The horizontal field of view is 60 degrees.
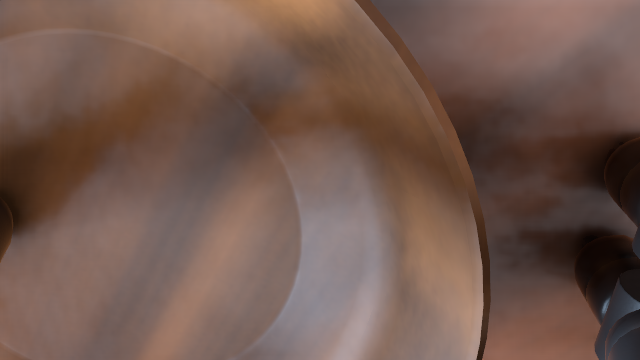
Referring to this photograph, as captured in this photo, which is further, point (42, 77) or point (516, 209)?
point (516, 209)

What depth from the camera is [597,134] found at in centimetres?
15.2

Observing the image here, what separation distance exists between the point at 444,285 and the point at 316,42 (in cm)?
6.1

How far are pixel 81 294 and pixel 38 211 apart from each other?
29mm

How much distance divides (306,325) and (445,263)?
0.200 ft

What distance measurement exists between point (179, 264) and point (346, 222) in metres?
0.053

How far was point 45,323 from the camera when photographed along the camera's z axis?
17.4cm

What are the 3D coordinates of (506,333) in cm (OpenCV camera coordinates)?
(6.1, 5.0, 18.0)

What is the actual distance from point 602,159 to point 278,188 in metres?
0.091

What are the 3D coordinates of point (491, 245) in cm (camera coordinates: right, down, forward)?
(5.2, 2.0, 16.7)

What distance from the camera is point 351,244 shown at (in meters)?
0.152

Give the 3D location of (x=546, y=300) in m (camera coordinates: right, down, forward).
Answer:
(0.072, 0.038, 0.175)

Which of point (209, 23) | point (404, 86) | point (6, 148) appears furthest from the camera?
point (6, 148)

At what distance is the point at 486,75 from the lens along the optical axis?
146 mm

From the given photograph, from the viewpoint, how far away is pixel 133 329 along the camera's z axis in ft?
0.571

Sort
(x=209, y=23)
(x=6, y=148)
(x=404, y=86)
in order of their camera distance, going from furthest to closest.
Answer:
(x=6, y=148) > (x=209, y=23) > (x=404, y=86)

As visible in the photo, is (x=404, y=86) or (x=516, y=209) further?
(x=516, y=209)

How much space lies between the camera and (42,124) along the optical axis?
14.7cm

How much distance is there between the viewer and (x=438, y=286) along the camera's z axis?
0.127 metres

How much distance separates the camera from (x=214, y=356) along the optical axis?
0.583 ft

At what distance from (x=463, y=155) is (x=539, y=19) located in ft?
0.198

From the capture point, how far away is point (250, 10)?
0.402 feet

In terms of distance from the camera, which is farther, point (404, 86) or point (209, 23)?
point (209, 23)
